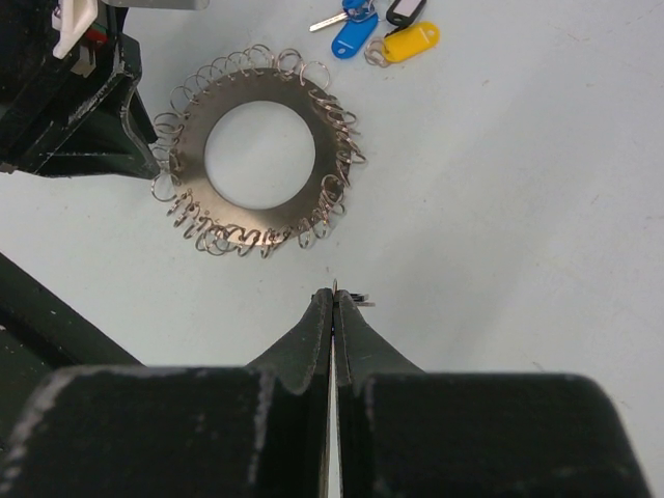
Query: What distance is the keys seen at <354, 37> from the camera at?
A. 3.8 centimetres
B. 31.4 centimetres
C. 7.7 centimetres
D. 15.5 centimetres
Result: B
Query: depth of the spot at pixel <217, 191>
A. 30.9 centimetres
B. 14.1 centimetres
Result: A
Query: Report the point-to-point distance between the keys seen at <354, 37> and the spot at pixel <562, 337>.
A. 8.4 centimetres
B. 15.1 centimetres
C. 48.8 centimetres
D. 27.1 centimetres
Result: D
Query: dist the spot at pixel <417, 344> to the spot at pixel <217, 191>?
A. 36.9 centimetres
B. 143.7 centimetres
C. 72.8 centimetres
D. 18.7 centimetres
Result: D
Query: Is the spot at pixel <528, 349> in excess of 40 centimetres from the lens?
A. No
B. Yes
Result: A
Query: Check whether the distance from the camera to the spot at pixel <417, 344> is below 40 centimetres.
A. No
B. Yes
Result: B
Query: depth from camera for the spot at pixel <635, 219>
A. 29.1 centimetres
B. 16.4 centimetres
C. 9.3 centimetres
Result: A
